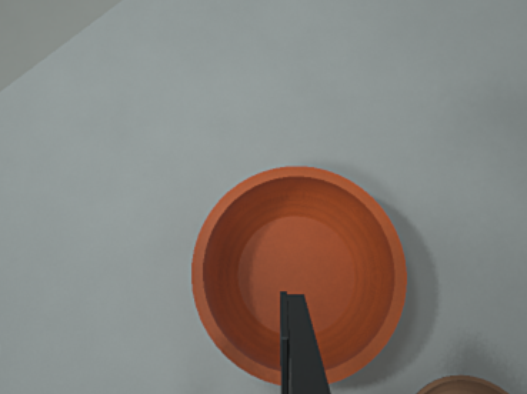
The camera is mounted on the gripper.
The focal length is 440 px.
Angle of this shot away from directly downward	14°
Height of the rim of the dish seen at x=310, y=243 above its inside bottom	0.026 m
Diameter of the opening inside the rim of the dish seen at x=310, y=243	0.073 m
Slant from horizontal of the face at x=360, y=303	51°
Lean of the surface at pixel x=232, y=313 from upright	32°
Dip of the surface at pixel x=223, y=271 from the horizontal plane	56°
